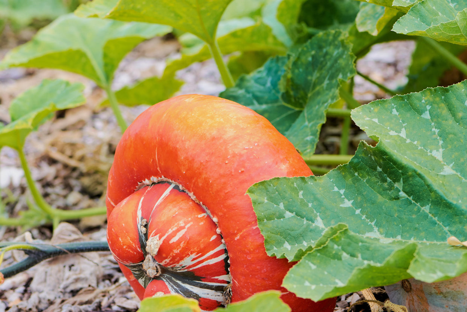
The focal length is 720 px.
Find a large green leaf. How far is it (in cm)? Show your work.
Location: (298, 87)
Edge pixels: (263, 116), (350, 45)
Apparent size = √((350 - 263)² + (116 - 45)²) = 112 px
Physical size ≈ 13.2 cm
Distance = focal length · physical size / apparent size = 720 · 13.2 / 112 = 84.9 cm
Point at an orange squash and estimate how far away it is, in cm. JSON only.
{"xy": [200, 204], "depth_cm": 66.7}
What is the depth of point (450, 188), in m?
0.639
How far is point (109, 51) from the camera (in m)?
1.043
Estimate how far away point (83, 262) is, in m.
0.905
